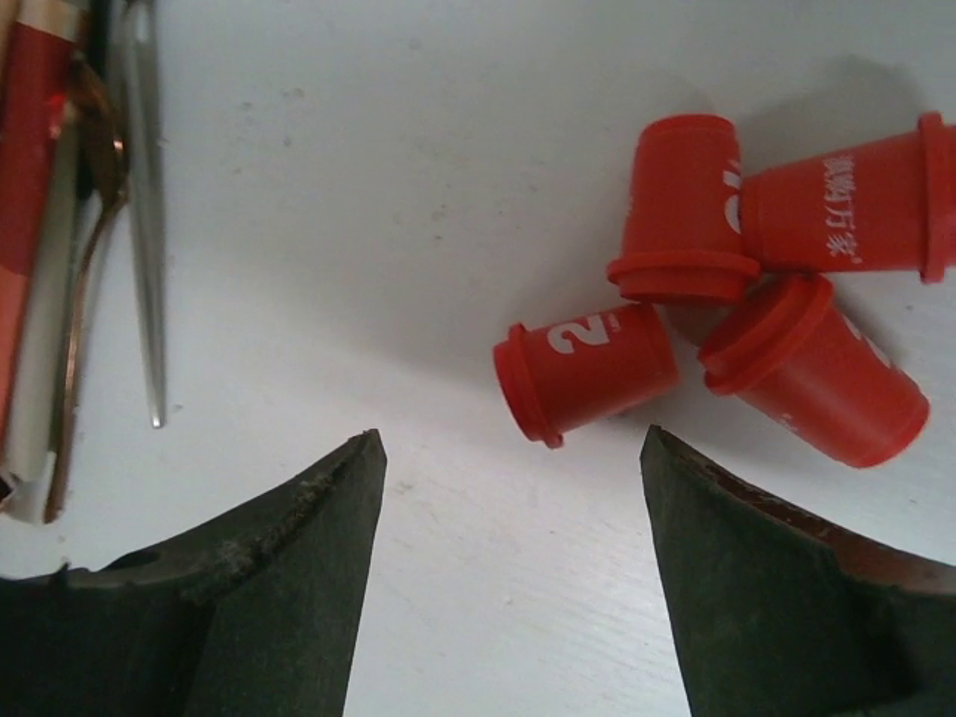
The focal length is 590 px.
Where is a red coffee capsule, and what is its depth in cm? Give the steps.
Pixel: (569, 374)
Endpoints: (506, 401), (661, 323)
Size in the image = sqrt((661 - 506)^2 + (401 - 323)^2) = 174 px
Actual size: about 4.5 cm
Distance = focal length * actual size / size in the image = 590 * 4.5 / 174 = 15.3 cm
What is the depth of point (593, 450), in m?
0.178
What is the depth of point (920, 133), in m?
0.118
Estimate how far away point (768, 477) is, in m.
0.160
